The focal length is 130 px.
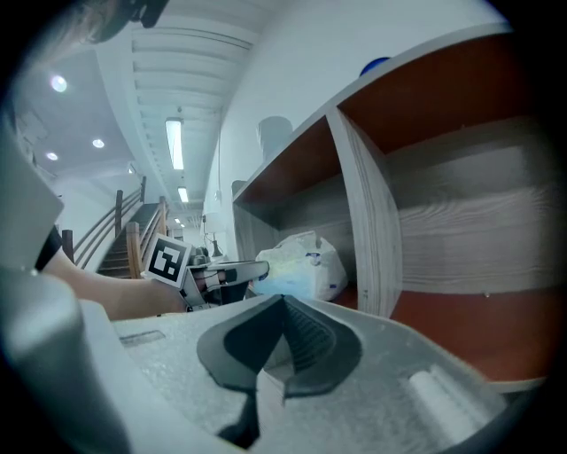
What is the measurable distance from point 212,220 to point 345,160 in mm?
1127

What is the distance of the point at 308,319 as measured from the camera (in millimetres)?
72

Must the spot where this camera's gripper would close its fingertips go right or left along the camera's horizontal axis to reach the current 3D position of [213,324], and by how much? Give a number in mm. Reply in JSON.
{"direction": "left", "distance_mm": 28}

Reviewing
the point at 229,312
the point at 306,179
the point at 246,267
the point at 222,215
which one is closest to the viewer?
the point at 229,312

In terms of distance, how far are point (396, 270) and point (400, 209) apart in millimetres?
86

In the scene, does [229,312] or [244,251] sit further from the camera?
[244,251]

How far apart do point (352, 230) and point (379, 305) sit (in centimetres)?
14.8

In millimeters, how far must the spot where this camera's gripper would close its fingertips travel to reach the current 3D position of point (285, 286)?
93

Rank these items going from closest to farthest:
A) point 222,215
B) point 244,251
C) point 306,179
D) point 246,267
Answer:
point 246,267
point 306,179
point 244,251
point 222,215

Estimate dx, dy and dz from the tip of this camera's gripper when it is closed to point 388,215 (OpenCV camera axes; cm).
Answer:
(11.1, -6.5, 0.8)

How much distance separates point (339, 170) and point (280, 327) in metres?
0.23

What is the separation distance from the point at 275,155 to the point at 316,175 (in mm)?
94

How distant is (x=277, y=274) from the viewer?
208 mm

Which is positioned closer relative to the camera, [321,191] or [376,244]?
[376,244]

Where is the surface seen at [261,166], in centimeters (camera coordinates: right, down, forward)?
(-3.5, -9.2, 18.9)

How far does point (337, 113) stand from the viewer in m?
0.08

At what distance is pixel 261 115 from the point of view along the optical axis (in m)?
0.46

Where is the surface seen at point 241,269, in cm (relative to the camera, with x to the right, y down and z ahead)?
(-6.9, 6.6, 20.2)

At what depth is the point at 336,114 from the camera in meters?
0.08

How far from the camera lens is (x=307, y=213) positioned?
11.76 inches

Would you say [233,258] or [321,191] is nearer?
[321,191]

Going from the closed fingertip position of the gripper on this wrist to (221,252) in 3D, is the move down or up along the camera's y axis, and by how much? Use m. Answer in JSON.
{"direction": "down", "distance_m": 0.176}

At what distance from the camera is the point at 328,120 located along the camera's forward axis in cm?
9.0

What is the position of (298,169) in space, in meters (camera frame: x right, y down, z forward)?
(0.021, -0.090, 0.198)

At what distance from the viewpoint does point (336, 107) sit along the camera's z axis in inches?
3.21

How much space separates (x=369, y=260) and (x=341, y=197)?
174 mm

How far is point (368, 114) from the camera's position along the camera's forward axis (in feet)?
0.29
